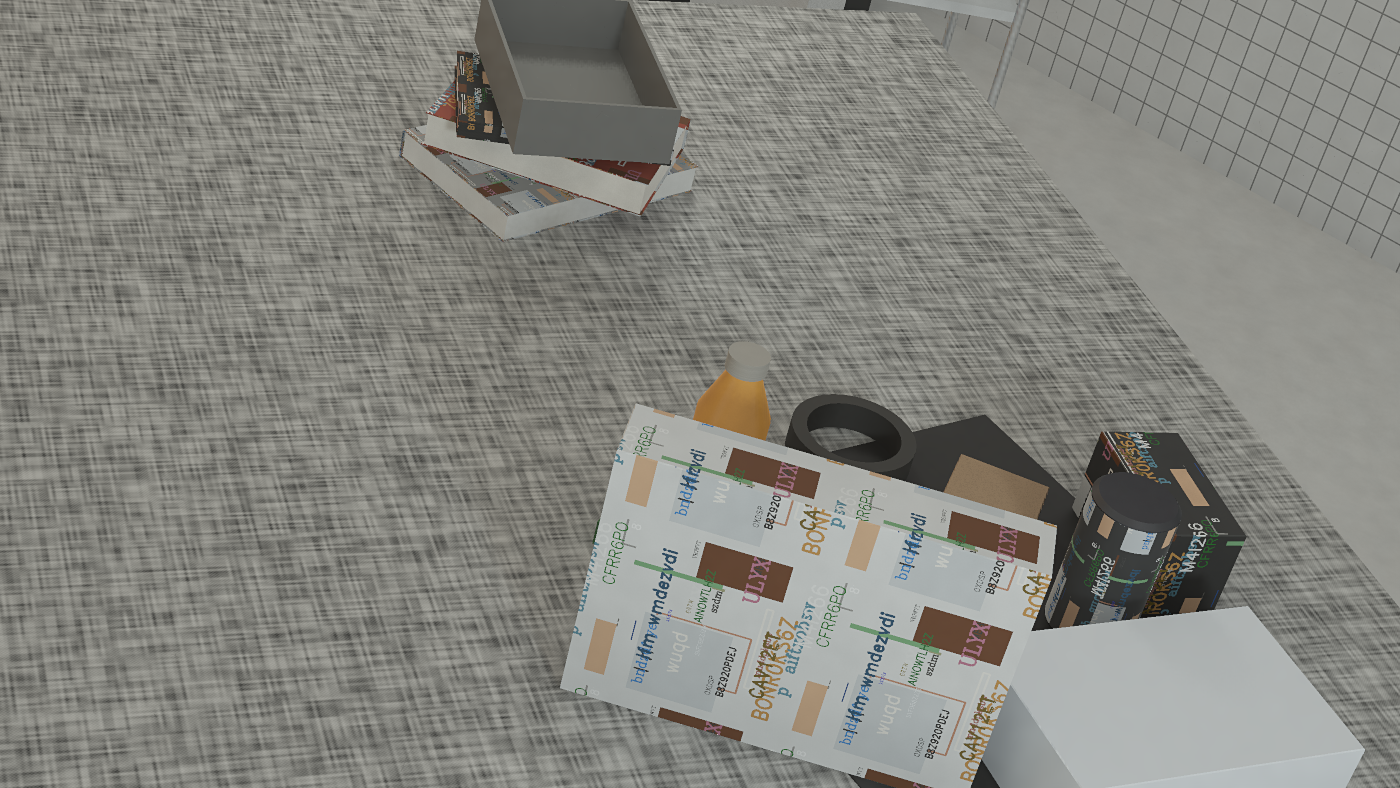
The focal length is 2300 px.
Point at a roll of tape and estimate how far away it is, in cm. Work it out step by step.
Position in the image: (858, 421)
Endpoints: (793, 413), (915, 449)
Span in pixels = √((915 − 793)² + (449 − 413)²) = 127 px
Real span ≈ 9.9 cm
Distance = focal length × real span / span in pixels = 2300 × 9.9 / 127 = 179.3 cm
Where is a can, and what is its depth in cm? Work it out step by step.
Position in the image: (1114, 552)
Endpoints: (1088, 624), (1146, 477)
Span in pixels = √((1146 − 1088)² + (624 − 477)²) = 158 px
Real span ≈ 11.3 cm
Distance = focal length × real span / span in pixels = 2300 × 11.3 / 158 = 164.5 cm
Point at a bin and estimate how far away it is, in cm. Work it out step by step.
Position in the image: (577, 69)
Endpoints: (489, 82), (668, 82)
Span in pixels = 668 − 489 = 179 px
Real span ≈ 15.5 cm
Distance = focal length × real span / span in pixels = 2300 × 15.5 / 179 = 199.2 cm
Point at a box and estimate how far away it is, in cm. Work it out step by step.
Position in the image: (805, 603)
Endpoints: (594, 545), (1016, 668)
Span in pixels = √((1016 − 594)² + (668 − 545)²) = 440 px
Real span ≈ 27.5 cm
Distance = focal length × real span / span in pixels = 2300 × 27.5 / 440 = 143.8 cm
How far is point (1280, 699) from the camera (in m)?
1.558
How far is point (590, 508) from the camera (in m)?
1.685
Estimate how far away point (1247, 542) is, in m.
1.829
